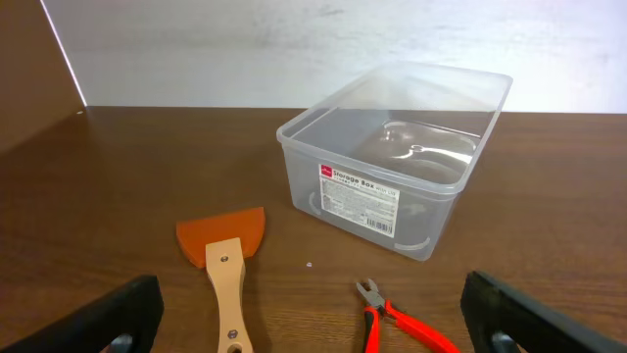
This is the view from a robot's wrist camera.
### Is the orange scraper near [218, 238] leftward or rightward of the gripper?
Left.

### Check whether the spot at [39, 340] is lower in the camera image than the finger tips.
Yes.

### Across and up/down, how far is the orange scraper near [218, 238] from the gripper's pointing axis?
Left by 9.8 cm, down by 13.0 cm.

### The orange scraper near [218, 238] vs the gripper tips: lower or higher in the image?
Higher.

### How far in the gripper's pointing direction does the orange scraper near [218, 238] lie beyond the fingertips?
19.8 cm.

